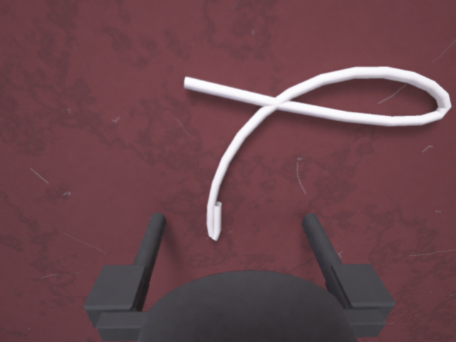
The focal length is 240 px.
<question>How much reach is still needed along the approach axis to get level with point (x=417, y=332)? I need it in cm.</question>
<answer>0.7 cm.</answer>
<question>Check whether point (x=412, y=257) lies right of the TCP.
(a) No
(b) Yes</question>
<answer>b</answer>
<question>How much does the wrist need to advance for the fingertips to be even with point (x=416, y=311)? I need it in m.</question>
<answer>0.007 m.</answer>
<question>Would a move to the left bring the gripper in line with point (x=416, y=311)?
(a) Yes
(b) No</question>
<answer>b</answer>
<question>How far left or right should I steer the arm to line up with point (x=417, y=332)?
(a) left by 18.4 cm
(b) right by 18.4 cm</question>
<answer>b</answer>
